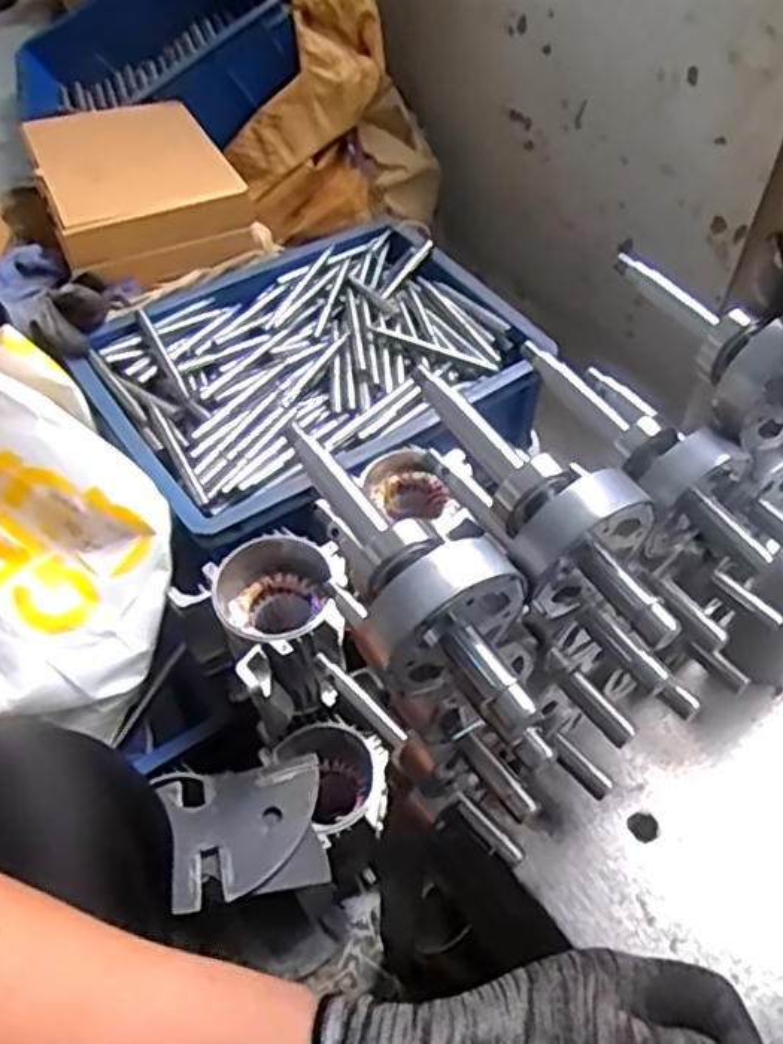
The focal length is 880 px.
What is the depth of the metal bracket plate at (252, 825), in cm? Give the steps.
Opposite edges: (156, 793), (319, 767)
Actual span ≈ 13.1 cm
Apparent span = √((319 − 156)² + (793 − 767)²) = 165 px
Depth = focal length × actual span ÷ apparent span = 880 × 13.1 ÷ 165 = 69.9 cm
